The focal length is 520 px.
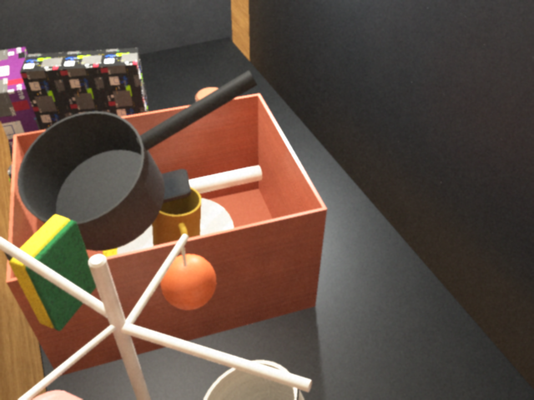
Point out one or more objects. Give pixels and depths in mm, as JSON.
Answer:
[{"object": "sponge", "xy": [62, 258], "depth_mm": 449}, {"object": "ball", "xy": [188, 282], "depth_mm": 509}]

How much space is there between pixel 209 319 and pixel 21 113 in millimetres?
504

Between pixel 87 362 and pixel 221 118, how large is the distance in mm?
443

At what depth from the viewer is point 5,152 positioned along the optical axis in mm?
2352

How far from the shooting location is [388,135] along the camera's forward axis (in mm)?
1035

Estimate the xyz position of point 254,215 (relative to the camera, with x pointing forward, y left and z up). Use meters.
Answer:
(0.989, 0.023, -0.029)

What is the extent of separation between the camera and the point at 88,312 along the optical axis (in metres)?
0.679

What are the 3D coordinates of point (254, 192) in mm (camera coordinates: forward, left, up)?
(1035, 24, 14)

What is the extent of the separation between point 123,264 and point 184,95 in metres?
0.743

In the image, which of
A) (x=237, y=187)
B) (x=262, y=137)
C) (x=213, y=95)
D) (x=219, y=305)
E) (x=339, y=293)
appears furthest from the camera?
(x=237, y=187)

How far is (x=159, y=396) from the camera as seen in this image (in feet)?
2.398

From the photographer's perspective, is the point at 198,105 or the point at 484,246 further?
the point at 484,246

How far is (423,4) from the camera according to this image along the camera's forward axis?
83.5 cm

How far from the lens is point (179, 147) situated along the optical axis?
916 millimetres

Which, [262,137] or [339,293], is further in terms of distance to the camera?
[262,137]

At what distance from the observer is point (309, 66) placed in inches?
49.82

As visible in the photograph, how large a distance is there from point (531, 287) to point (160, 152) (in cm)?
63.9

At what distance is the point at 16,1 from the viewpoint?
1239 millimetres
